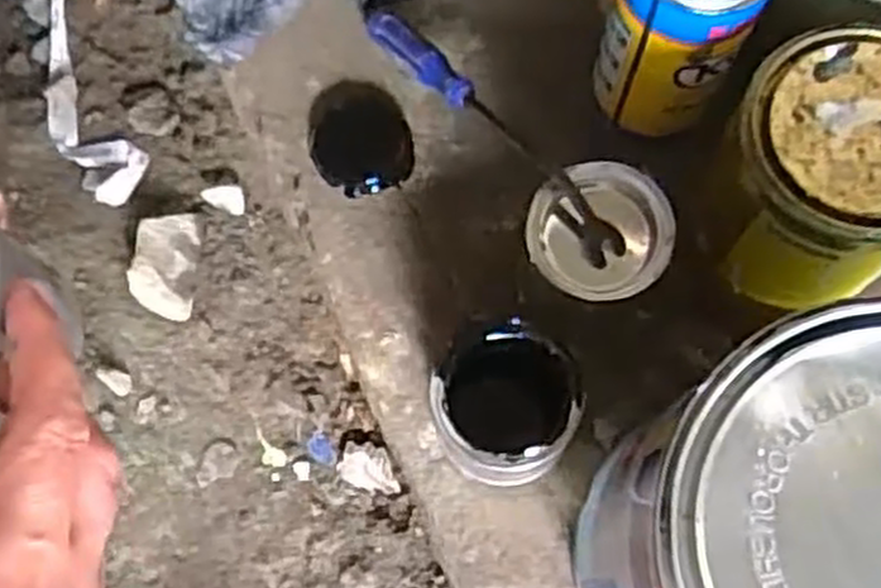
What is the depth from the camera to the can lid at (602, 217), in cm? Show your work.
Edges: (523, 232), (676, 232)
True size across the line of sight ≈ 7.7 cm
Apparent size = 676 - 523 = 153 px
Focal length ≈ 950 px
Distance = focal length · true size / apparent size = 950 · 7.7 / 153 = 47.8 cm
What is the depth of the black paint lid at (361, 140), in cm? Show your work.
Edges: (355, 81), (355, 199)
True size across the line of sight ≈ 7.0 cm
Apparent size = 199 - 81 = 118 px
Distance = focal length · true size / apparent size = 950 · 7.0 / 118 = 56.4 cm
